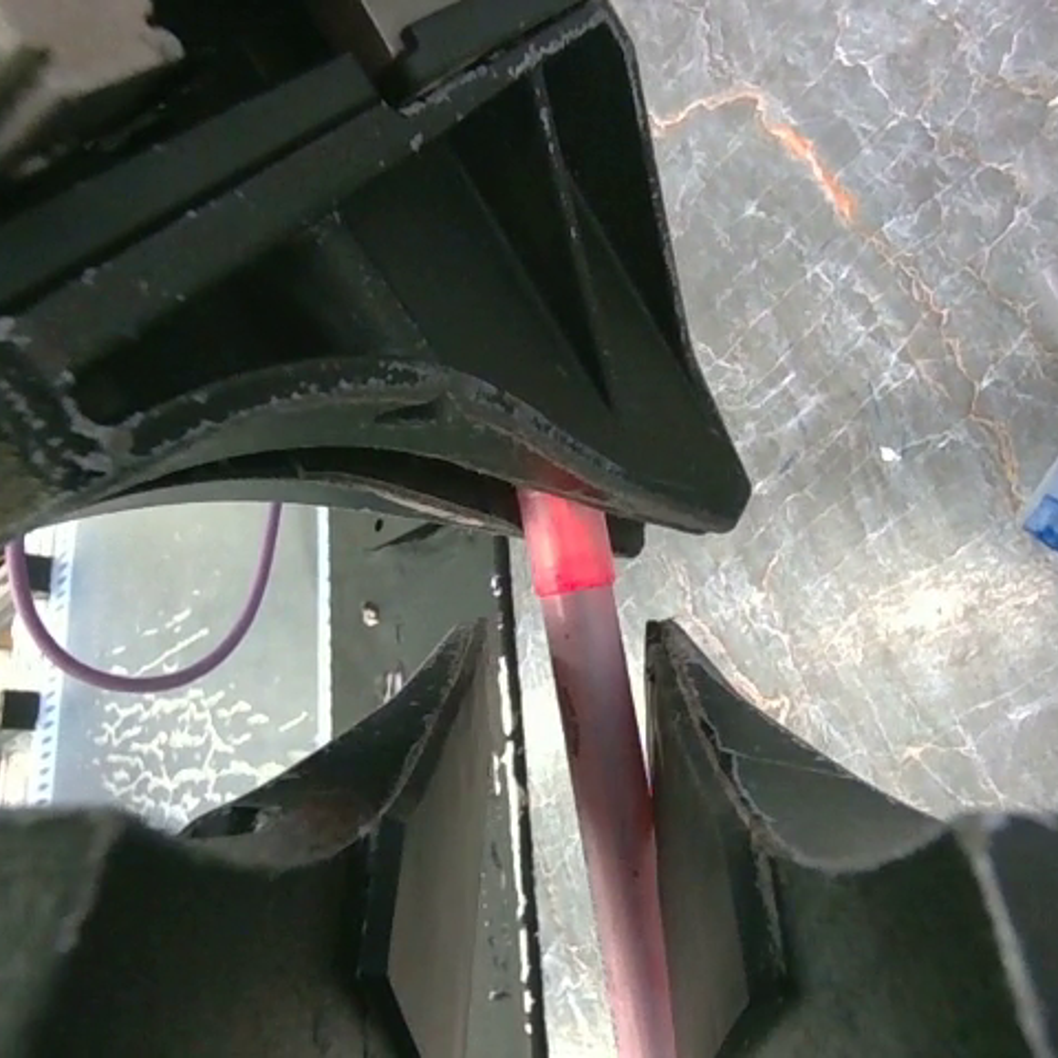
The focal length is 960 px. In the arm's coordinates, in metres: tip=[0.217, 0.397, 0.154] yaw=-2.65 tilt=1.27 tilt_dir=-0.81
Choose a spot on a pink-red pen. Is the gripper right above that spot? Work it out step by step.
Pink-red pen: at (598, 728)
Where the gripper would land: (569, 639)
Offset right in the image ~ 0.010 m
Offset up in the image ~ -0.015 m
Image right, in the arm's axes = (cos(yaw), sin(yaw)) = (cos(-2.65), sin(-2.65)) = (-0.882, -0.472)
Image up, in the arm's axes = (-sin(yaw), cos(yaw)) = (0.472, -0.882)
Move = offset right * image right + offset up * image up = 0.010 * (-0.882, -0.472) + (-0.015) * (0.472, -0.882) = (-0.016, 0.009) m
Goal = tip + move = (0.217, 0.397) + (-0.016, 0.009) = (0.201, 0.406) m
Length of the move = sqrt((-0.016)**2 + 0.009**2) = 0.018 m
Lined up (within 0.02 m)? 0.018 < 0.02, so yes
